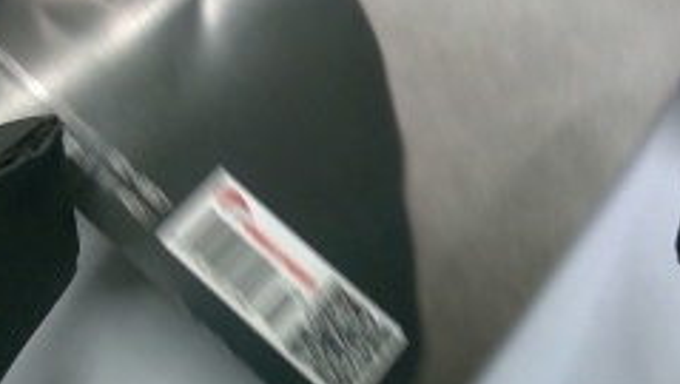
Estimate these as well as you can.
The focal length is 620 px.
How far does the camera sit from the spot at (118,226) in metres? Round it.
0.10
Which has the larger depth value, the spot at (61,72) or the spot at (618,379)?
spot at (618,379)
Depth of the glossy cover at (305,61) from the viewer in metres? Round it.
0.12
